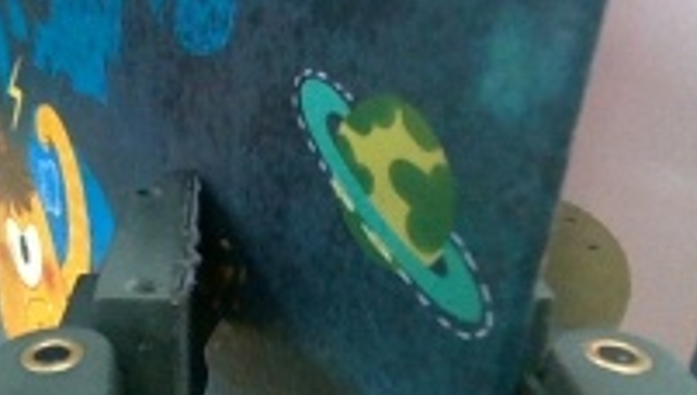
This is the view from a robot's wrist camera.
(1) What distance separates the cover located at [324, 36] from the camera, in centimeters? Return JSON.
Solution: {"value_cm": 7.8}
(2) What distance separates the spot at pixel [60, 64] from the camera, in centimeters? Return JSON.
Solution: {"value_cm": 15.5}
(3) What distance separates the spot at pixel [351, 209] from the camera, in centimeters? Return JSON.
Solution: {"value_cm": 8.1}
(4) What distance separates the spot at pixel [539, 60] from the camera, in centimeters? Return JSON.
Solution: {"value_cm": 6.2}
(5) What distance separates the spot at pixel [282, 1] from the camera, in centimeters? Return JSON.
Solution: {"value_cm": 8.2}
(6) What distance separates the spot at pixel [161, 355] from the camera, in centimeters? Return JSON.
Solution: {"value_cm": 7.3}
